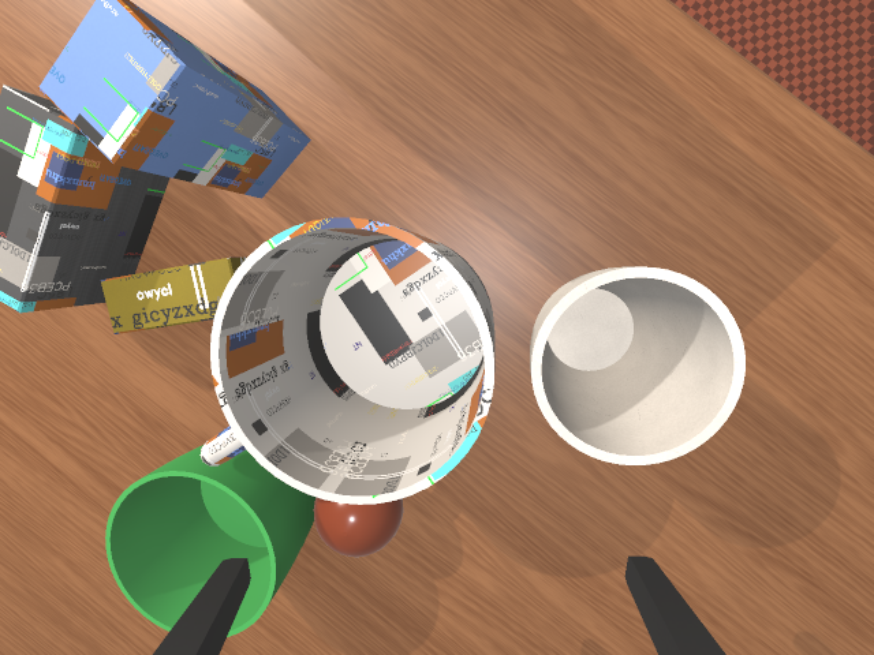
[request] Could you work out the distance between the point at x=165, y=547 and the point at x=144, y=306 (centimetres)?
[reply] approximately 10.9 centimeters
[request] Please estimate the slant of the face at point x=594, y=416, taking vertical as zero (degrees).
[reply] approximately 5°
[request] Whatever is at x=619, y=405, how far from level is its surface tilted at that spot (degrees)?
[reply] approximately 83°
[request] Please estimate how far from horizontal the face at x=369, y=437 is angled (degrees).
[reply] approximately 89°
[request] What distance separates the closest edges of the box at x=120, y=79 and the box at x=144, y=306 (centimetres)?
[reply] approximately 2.7 centimeters
